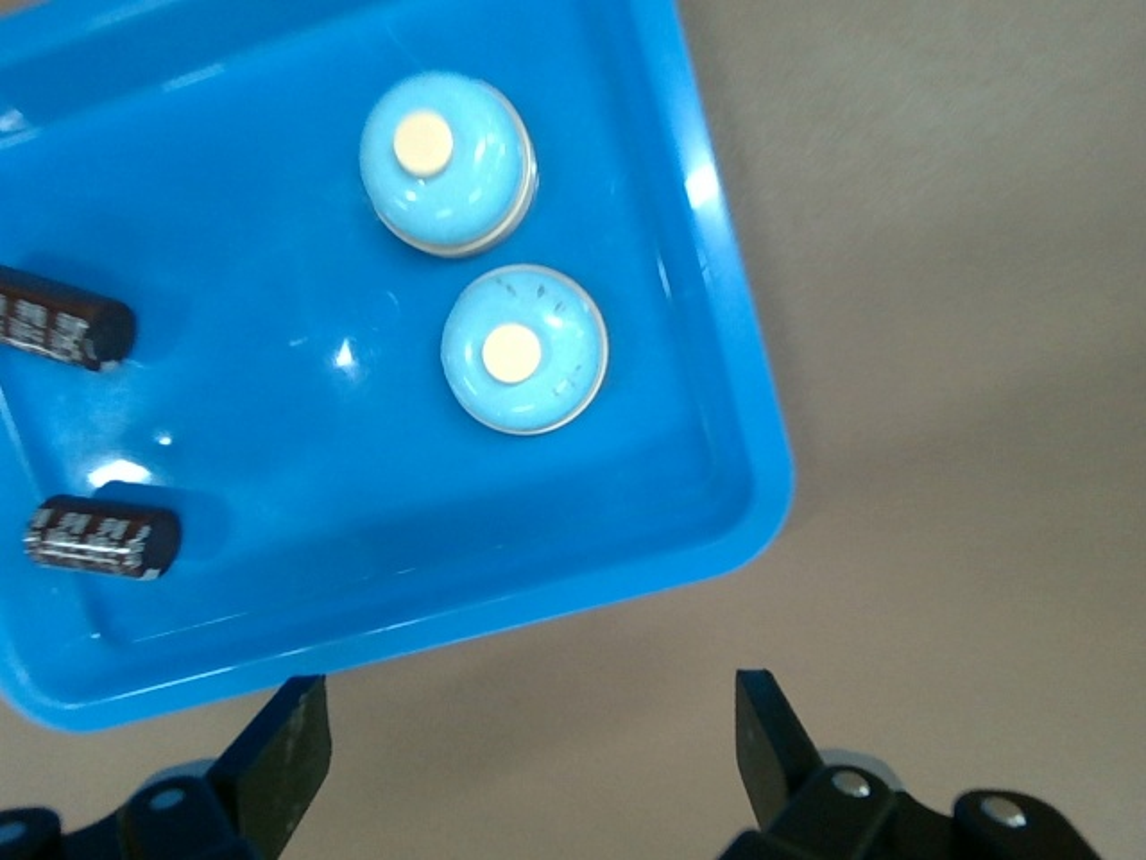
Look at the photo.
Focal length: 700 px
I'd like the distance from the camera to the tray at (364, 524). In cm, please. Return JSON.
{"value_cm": 29.5}
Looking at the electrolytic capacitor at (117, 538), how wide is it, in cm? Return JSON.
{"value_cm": 2.7}
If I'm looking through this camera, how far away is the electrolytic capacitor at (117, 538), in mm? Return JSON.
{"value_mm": 271}
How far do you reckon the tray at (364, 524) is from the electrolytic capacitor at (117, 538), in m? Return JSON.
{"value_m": 0.094}
